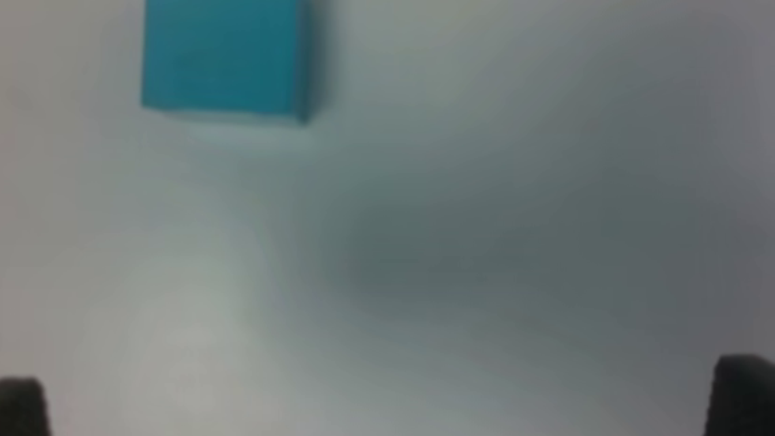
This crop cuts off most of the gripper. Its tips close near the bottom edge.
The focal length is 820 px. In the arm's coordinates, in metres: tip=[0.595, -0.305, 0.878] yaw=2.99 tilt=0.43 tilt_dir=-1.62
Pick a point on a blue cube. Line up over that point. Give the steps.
Blue cube: at (226, 36)
Going straight down, the gripper lands at: (371, 323)
Offset right in the image ≈ -0.036 m
Offset up in the image ≈ 0.077 m
Image right, in the arm's axes = (cos(yaw), sin(yaw)) = (cos(2.99), sin(2.99)) = (-0.989, 0.151)
Image up, in the arm's axes = (-sin(yaw), cos(yaw)) = (-0.151, -0.989)
Move = offset right · image right + offset up · image up = -0.036 · (-0.989, 0.151) + 0.077 · (-0.151, -0.989) = (0.024, -0.082) m
Target = tip + move = (0.595, -0.305) + (0.024, -0.082) = (0.619, -0.387) m
Distance to move = √(0.024² + (-0.082)²) = 0.085 m
Lined up before moving (within 0.02 m)? 0.085 ≥ 0.02, so no
